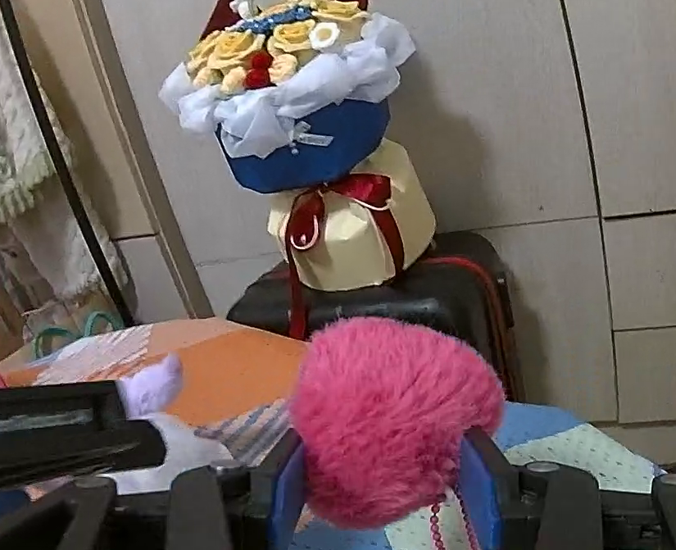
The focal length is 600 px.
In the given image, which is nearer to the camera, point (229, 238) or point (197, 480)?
point (197, 480)

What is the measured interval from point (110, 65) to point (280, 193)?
26.05 inches

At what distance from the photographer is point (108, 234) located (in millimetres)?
1348

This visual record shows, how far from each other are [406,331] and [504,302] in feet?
2.195

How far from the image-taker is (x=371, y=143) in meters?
0.671

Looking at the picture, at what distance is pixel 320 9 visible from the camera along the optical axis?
0.626 metres

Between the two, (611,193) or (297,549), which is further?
(611,193)

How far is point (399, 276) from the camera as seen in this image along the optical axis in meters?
0.760

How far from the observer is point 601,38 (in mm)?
694

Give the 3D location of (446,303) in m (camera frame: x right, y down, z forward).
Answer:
(0.127, 0.034, 0.713)

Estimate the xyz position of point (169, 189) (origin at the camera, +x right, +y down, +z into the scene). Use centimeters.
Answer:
(-30.1, -15.3, 105.5)

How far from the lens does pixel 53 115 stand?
3.653 ft

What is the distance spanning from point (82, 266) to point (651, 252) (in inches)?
44.82

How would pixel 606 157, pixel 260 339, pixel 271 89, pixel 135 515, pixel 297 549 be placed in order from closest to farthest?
pixel 135 515 → pixel 297 549 → pixel 260 339 → pixel 271 89 → pixel 606 157

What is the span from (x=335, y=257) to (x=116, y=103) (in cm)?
71.8

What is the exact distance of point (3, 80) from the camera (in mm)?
1051

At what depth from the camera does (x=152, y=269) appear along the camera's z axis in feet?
4.396

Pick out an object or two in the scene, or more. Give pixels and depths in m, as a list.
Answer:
- pink pompom (395, 421): 0.138 m
